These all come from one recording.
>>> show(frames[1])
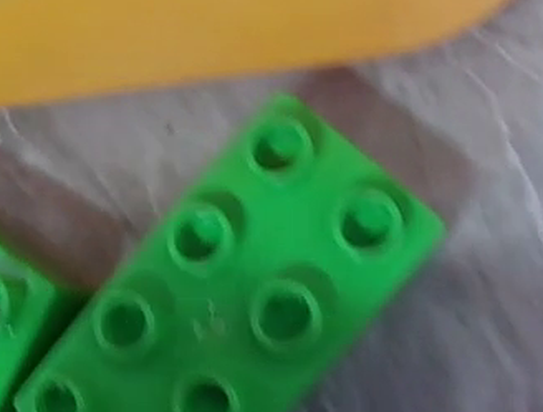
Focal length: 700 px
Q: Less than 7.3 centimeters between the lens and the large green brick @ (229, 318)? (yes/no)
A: no
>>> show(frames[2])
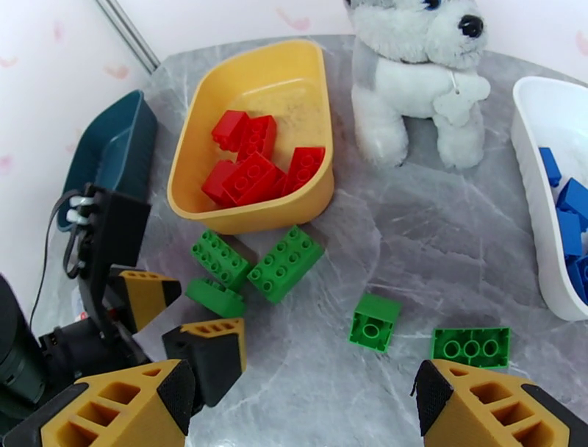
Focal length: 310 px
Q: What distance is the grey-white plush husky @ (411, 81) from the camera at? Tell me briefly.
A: Maybe 21.3 centimeters.
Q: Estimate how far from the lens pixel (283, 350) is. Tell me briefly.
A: Close to 24.9 centimeters.
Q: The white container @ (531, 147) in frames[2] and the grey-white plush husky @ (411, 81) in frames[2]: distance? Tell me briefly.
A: Just about 11.5 centimeters.
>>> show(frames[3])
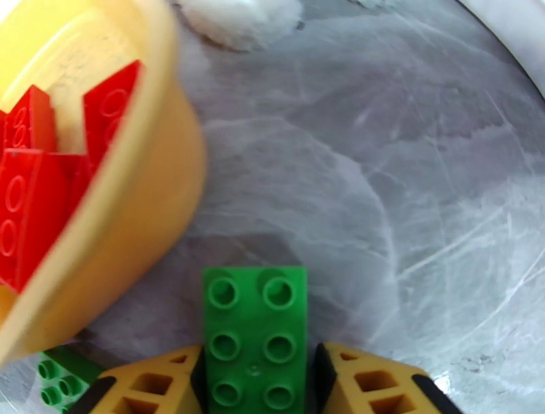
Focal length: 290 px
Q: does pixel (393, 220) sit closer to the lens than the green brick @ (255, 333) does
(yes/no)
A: no
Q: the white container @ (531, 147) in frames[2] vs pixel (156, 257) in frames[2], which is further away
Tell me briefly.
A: Pixel (156, 257) in frames[2].
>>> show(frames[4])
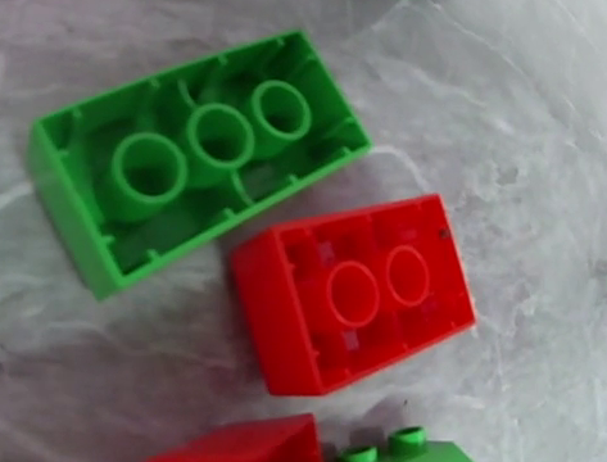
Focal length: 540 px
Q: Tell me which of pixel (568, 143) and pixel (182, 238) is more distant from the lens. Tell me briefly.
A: Pixel (568, 143) is further away.
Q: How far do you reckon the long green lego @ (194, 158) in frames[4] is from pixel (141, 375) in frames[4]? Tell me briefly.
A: ~4.3 centimeters
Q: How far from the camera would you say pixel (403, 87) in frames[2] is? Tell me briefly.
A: About 22.1 centimeters from the camera.
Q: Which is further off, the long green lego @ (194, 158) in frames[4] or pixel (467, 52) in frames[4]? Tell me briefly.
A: That's pixel (467, 52) in frames[4].
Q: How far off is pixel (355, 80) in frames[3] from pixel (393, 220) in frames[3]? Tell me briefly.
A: Best guess: 6.3 centimeters.
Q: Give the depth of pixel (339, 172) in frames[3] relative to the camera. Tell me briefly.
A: Maybe 10.4 centimeters.
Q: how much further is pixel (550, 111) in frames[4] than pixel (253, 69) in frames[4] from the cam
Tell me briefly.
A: Around 10.6 centimeters deeper.
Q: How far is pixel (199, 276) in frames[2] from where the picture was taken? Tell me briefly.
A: 30.4 centimeters, roughly.
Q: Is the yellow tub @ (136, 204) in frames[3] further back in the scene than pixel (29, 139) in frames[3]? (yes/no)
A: no
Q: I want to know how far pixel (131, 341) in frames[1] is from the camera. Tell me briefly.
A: That's 9.7 centimeters.
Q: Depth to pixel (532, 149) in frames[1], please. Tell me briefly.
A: The depth is 11.1 centimeters.
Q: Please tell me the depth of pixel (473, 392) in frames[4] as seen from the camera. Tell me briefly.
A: 14.7 centimeters, roughly.
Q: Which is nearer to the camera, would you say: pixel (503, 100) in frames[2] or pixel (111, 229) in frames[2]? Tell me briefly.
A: Pixel (111, 229) in frames[2] is the nearer one.
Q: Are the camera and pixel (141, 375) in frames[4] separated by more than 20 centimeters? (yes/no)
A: no
